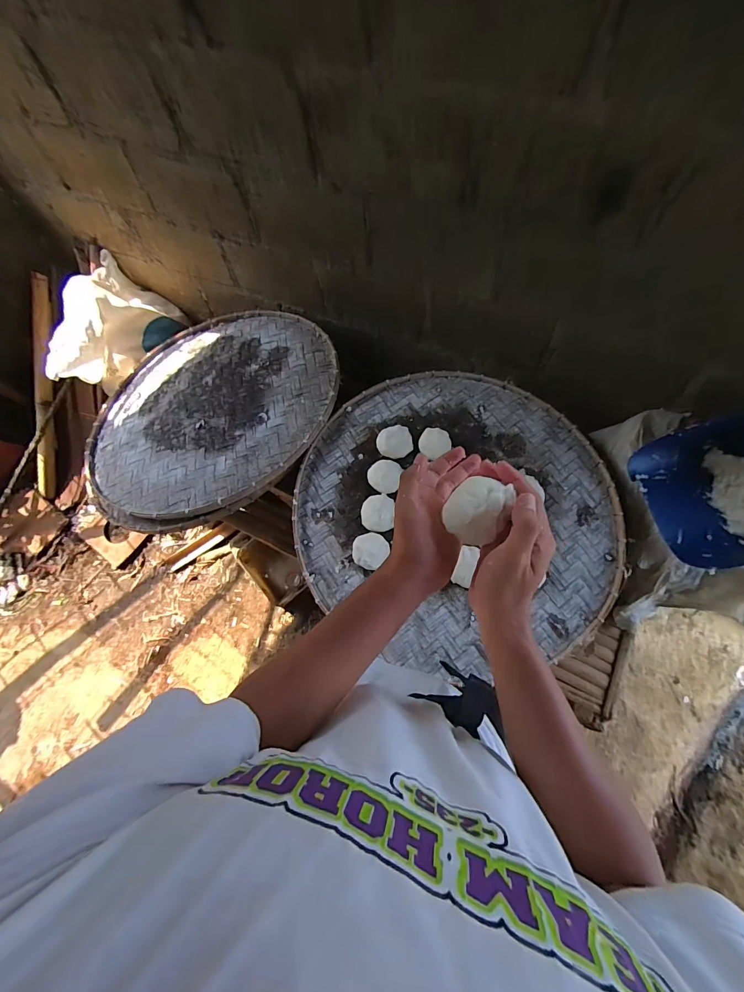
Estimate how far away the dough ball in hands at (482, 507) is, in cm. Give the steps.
Opposite edges: (489, 477), (463, 545)
Actual size ~ 7.1 cm
Apparent size = sqrt((489 - 463)**2 + (545 - 477)**2) = 73 px
Focal length ~ 370 px
Distance from the camera = focal length * actual size / apparent size = 370 * 7.1 / 73 = 36.0 cm
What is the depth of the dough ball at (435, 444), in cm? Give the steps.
Opposite edges: (417, 444), (452, 444)
Actual size ~ 8.3 cm
Apparent size = 452 - 417 = 35 px
Distance from the camera = focal length * actual size / apparent size = 370 * 8.3 / 35 = 87.7 cm
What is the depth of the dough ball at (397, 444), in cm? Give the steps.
Opposite edges: (375, 442), (413, 442)
Actual size ~ 9.0 cm
Apparent size = 413 - 375 = 38 px
Distance from the camera = focal length * actual size / apparent size = 370 * 9.0 / 38 = 87.6 cm
